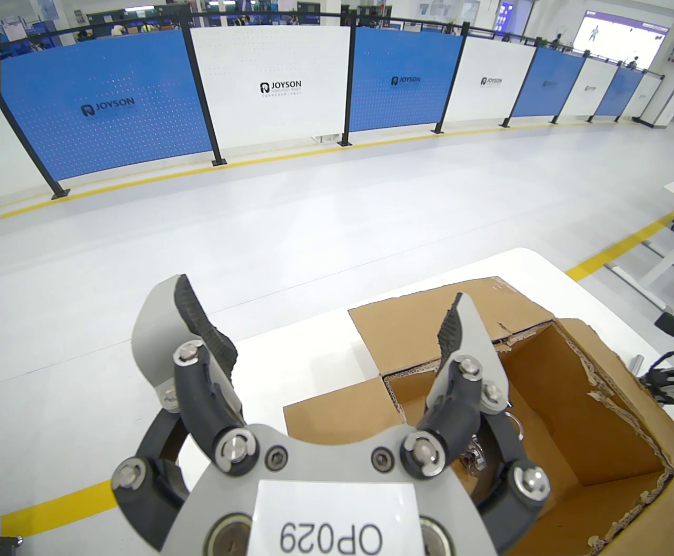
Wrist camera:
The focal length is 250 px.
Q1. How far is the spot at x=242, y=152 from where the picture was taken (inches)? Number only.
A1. 101.5

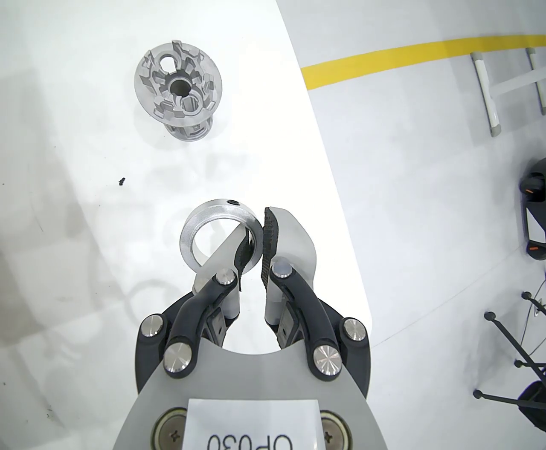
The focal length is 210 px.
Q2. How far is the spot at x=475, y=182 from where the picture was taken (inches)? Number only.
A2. 41.8

